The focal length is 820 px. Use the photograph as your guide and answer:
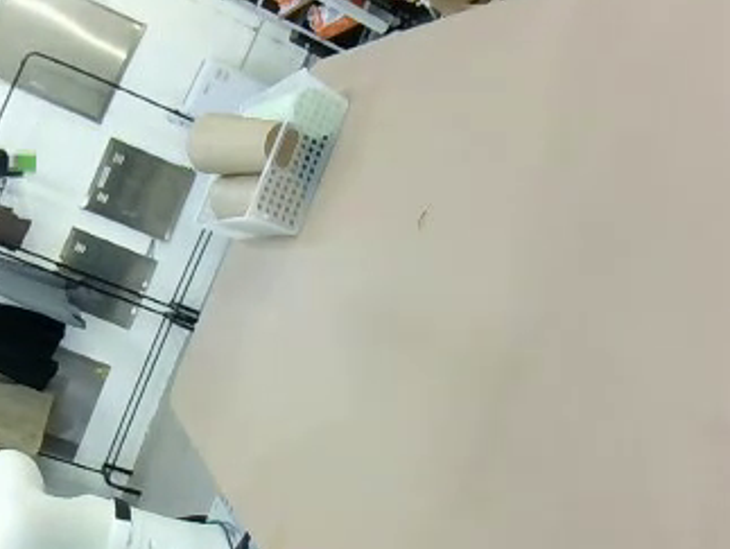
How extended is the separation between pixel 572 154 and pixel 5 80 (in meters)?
4.07

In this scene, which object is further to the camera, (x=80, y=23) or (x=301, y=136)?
(x=80, y=23)

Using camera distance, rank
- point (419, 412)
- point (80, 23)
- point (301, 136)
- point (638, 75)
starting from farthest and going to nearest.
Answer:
point (80, 23), point (301, 136), point (419, 412), point (638, 75)

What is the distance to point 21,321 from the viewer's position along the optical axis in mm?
4076

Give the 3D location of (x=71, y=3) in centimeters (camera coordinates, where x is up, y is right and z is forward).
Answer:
(149.3, -153.3, 406.2)

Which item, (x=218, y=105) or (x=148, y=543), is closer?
(x=148, y=543)

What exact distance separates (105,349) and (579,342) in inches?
164.09

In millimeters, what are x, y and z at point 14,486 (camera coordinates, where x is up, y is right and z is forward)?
(-270, -455, 974)

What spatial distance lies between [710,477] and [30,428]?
4173 mm

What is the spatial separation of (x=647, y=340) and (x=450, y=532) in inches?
7.44

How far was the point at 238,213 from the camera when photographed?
3.455 ft

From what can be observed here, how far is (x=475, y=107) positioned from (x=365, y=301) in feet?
0.69

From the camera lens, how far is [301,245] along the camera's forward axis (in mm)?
1005

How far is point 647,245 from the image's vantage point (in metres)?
0.48

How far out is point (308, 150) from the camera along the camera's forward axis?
1.02 m

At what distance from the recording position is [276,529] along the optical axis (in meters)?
0.76

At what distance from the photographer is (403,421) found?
639mm

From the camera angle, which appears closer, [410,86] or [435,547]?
[435,547]

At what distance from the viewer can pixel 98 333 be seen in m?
4.32

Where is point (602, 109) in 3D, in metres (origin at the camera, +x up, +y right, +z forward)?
(0.121, 0.171, 0.571)

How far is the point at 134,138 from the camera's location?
13.996 feet

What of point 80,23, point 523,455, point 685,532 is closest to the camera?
point 685,532

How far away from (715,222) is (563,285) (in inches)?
4.90
